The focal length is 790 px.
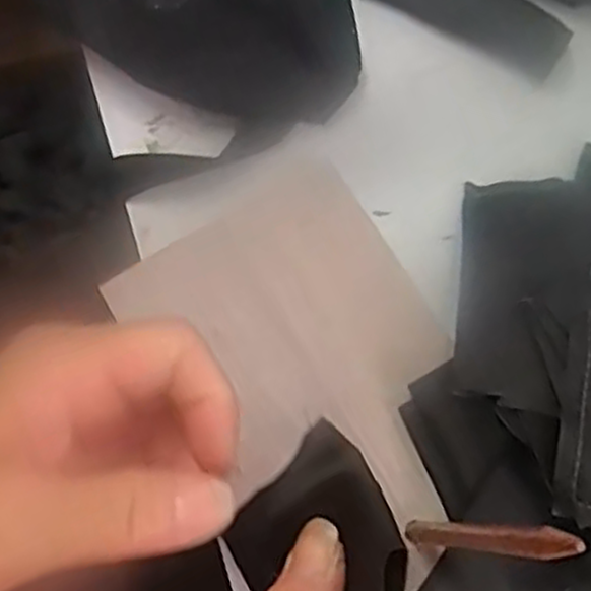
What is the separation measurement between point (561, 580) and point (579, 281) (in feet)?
0.381

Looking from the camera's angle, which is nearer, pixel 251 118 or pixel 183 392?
pixel 183 392

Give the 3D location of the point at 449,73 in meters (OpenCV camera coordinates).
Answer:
(0.079, -0.114, 0.405)

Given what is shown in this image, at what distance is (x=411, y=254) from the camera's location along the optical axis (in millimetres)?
371

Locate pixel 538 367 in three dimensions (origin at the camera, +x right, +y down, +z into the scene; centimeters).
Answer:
(9.5, 2.8, 31.0)

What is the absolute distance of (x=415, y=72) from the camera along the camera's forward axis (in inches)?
15.93

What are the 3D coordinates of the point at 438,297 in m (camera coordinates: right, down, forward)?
(0.066, 0.001, 0.364)

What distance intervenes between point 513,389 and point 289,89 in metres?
0.179

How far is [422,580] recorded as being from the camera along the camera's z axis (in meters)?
0.297

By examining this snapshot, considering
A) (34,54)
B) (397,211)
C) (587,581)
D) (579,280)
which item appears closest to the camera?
(587,581)

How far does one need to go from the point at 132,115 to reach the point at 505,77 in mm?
189

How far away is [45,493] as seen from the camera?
184 millimetres

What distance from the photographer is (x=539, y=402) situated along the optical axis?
0.309 m

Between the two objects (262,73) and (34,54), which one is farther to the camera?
(34,54)

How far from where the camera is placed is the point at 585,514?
0.289m

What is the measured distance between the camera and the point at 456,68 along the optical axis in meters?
0.406

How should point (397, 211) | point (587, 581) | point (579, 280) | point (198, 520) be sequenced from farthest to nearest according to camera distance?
point (397, 211) > point (579, 280) > point (587, 581) > point (198, 520)

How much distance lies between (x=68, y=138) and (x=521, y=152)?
0.617 metres

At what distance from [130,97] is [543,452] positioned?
245mm

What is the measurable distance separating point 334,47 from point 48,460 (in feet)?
0.835

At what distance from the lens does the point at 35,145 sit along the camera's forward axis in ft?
2.866

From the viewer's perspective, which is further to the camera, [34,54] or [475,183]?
[34,54]

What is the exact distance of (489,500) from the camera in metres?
0.313
